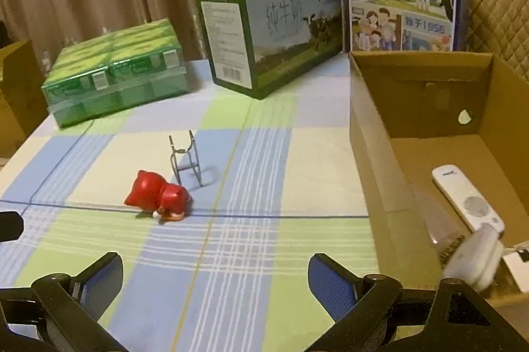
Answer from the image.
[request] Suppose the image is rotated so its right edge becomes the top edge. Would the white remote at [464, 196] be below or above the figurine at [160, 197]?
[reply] Above
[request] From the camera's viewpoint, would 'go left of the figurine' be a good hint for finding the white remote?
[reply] No
